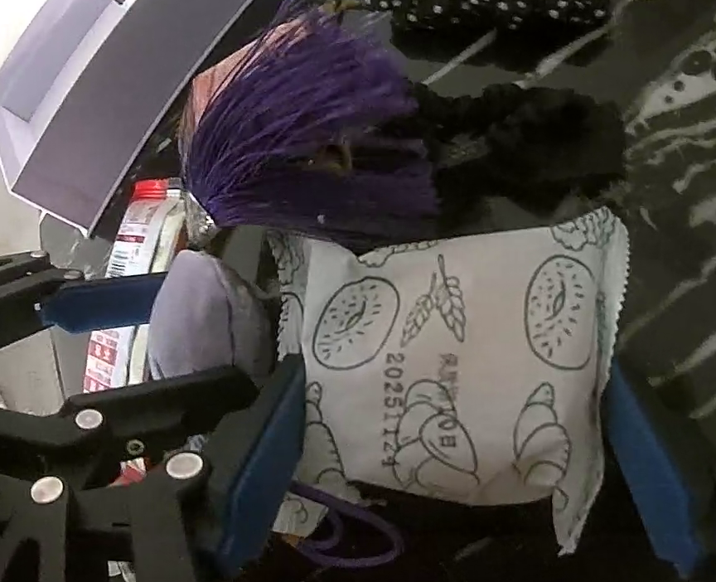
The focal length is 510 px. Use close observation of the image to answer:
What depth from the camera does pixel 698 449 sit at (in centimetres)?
7.2

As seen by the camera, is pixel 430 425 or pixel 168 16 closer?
pixel 430 425

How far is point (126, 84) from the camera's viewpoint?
23.5 centimetres

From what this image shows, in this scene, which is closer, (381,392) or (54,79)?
(381,392)

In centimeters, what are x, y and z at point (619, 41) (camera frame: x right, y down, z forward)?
(9.2, -8.9, 14.9)

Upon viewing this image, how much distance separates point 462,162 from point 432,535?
0.116 meters

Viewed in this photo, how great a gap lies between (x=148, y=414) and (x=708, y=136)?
182mm

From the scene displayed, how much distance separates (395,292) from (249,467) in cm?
5.1

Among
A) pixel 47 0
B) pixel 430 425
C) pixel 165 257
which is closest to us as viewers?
pixel 430 425

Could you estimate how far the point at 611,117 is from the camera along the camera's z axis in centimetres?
12.9

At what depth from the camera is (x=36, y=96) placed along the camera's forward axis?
372 mm

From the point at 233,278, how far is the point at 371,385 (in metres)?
0.054

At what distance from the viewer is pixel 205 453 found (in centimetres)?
9.0

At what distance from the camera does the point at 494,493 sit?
3.97 inches

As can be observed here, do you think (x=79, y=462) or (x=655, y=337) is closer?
(x=79, y=462)

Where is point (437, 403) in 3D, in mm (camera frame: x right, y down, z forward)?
(16, 23, 102)

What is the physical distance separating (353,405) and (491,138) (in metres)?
0.092

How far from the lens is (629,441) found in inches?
3.56

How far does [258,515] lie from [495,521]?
0.257 ft

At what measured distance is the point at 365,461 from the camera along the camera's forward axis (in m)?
0.103

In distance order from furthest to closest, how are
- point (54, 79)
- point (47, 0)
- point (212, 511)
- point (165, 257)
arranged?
point (54, 79)
point (47, 0)
point (165, 257)
point (212, 511)

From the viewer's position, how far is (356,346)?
0.112 meters

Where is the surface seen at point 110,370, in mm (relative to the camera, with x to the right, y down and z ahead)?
(-115, 39, 214)
